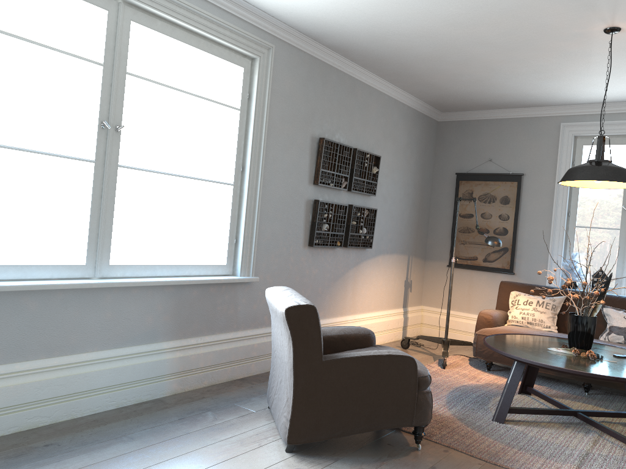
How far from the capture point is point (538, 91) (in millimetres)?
5355

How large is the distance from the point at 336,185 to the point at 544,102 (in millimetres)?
2555

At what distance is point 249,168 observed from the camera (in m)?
4.07

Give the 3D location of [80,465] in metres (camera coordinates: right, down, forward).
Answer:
(-1.07, 1.08, 2.50)

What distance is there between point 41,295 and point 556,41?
3871 mm

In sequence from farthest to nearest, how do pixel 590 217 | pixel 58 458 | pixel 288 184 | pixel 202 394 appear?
pixel 590 217 > pixel 288 184 > pixel 202 394 > pixel 58 458

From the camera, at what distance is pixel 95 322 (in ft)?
10.4

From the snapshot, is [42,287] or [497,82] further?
[497,82]

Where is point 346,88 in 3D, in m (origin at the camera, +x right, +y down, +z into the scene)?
(0.32, -1.33, 5.06)

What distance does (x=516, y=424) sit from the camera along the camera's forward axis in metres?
3.59

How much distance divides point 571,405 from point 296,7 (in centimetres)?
362

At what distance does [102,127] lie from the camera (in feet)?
10.3

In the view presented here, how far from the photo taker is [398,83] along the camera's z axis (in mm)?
5543

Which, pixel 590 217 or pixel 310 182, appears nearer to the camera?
pixel 310 182

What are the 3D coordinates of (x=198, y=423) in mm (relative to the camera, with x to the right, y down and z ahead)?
(-664, 1117, 3142)

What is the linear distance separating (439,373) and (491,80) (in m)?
2.77

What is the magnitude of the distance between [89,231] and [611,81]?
4522 mm

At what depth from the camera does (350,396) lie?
287 cm

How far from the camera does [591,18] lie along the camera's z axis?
3589mm

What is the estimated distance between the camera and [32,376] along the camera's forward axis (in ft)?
9.38

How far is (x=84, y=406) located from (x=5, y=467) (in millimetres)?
682

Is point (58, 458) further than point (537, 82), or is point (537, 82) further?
point (537, 82)

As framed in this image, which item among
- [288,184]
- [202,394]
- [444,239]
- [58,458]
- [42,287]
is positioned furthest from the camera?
[444,239]
